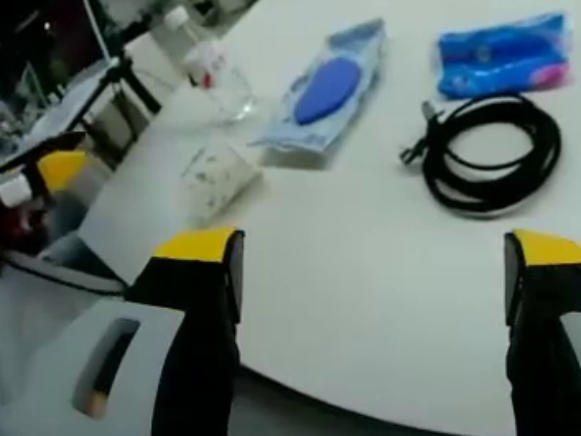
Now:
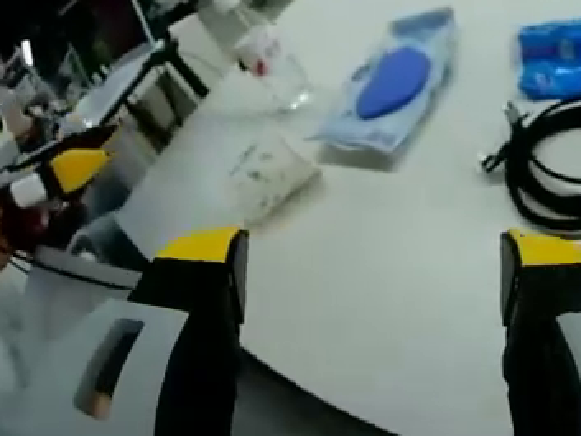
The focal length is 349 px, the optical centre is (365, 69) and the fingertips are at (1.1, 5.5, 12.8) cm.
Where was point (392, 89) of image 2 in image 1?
[325, 96]
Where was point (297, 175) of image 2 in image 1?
[240, 176]
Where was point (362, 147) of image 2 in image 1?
[297, 148]
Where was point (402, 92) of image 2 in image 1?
[334, 99]
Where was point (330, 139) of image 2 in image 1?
[270, 143]
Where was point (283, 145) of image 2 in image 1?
[229, 150]
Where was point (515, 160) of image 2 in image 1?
[432, 154]
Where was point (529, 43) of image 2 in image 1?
[448, 49]
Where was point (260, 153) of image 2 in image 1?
[208, 156]
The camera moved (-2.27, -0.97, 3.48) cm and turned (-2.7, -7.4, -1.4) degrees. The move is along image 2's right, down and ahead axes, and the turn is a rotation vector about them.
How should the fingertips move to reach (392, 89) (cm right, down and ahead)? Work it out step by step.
Match in image 1: (325, 96)
Lens distortion: small
Without the rotation = (325, 96) rotated by (2.7, 7.4, 1.4) degrees = (370, 79)
Disparity in x = 370 - 392 = -22 px
Pixels from centre = 370 - 365 = 5 px
Depth = (focal length · move right - pixels from centre · move ahead) / disparity = (349 · (-2.27) - 5 · 3.48) / (-22) = (-792.23 - 17.4) / (-22) = -809.63 / (-22) = 36.8 cm
Right of the camera = (x - centre x) · depth / focal length = (392 - 365) · 36.8 / 349 = 2.8 cm
Down from the camera = (y - centre y) · depth / focal length = (89 - 69) · 36.8 / 349 = 2.1 cm
From the fingertips = (right, down, depth) - fingertips = (2.8, 2.1, 36.8) - (1.1, 5.5, 12.8) = (1.7, -3.4, 24.0) cm
If I closed now, would that point be between the fingertips? no
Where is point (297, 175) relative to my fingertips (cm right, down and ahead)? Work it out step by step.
Match in image 1: (240, 176)
Lens distortion: too large to triangulate
Depth ≈ 30.7 cm
Right of the camera ≈ -6.3 cm
Down from the camera ≈ 9.8 cm
From the fingertips = (right, down, depth) - fingertips = (-6.3, 9.8, 30.7) - (1.1, 5.5, 12.8) = (-7.4, 4.3, 17.9) cm
If I closed now, would that point be between the fingertips? no
